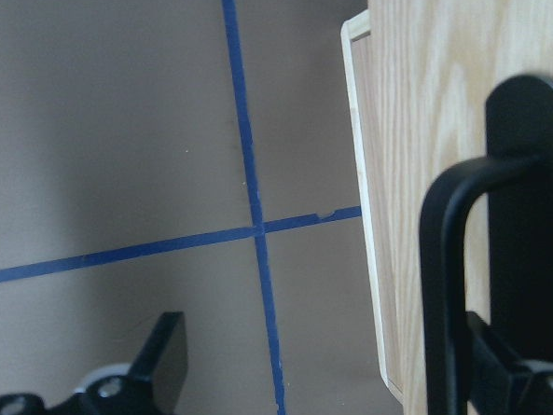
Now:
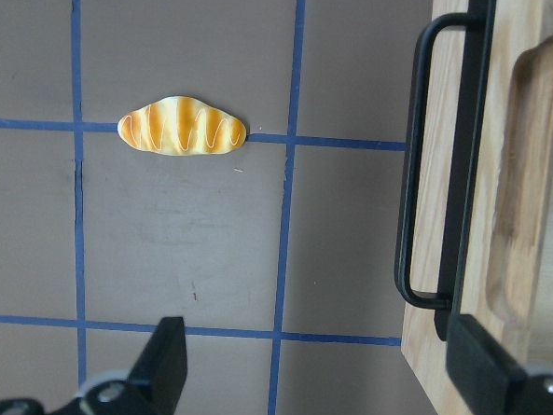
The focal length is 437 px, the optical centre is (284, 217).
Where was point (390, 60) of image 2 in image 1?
[60, 140]
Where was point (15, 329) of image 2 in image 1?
out of view
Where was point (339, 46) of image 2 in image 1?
out of view
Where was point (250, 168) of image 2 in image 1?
out of view
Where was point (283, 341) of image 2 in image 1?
out of view
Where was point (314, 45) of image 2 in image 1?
out of view
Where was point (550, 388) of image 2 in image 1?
on the gripper
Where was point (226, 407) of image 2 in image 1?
out of view
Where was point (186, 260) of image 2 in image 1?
out of view
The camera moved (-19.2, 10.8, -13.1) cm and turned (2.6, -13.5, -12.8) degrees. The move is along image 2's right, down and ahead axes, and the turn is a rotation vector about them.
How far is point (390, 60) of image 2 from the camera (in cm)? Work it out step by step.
In image 1: (60, 140)
Lens distortion: small
Corrected for the turn = (60, 140) rotated by (-2.6, 13.5, 12.8) degrees = (196, 133)
Shift in x = 196 - 390 = -194 px
Pixels from centre = 196 - 284 = -88 px
Depth = (focal length * move right - pixels from centre * move ahead) / shift = (437 * (-19.2) - (-88) * (-13.1)) / (-194) = (-8390.4 - 1152.8) / (-194) = -9543.2 / (-194) = 49.2 cm
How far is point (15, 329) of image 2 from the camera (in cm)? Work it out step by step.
In image 1: out of view, so can't triangulate
Estimated depth ~ 54.8 cm
